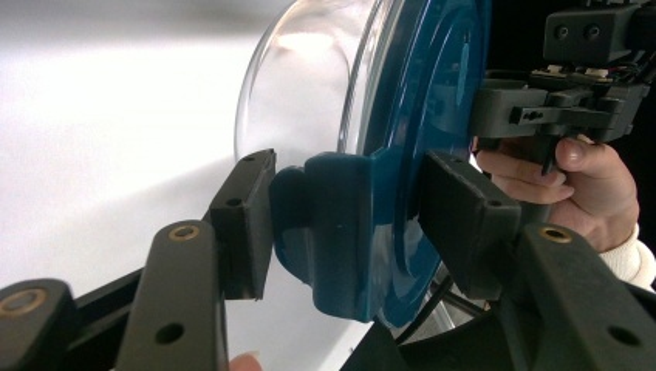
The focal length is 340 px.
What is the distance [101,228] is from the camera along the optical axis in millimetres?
155

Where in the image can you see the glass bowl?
(310, 93)

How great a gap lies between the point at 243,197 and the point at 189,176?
0.13m

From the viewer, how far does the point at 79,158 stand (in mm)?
159

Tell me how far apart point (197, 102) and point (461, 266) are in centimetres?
19.0

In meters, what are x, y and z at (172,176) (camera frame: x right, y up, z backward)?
(-0.087, 0.005, -0.188)

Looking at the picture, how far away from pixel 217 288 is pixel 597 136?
220 mm

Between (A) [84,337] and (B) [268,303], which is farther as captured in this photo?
(B) [268,303]

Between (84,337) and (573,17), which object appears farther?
(573,17)

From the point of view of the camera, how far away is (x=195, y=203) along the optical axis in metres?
0.19

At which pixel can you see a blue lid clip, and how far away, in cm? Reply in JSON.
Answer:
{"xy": [330, 232], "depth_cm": 9.8}

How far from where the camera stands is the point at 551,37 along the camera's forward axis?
9.04 inches

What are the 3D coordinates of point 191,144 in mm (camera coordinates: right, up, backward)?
(-83, 25, -203)

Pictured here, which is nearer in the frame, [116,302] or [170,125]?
[116,302]

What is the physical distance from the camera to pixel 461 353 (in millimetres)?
455

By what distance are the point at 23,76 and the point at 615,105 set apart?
288mm

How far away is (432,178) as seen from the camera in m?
0.10

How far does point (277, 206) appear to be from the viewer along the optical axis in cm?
10.5

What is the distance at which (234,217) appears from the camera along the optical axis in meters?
0.08
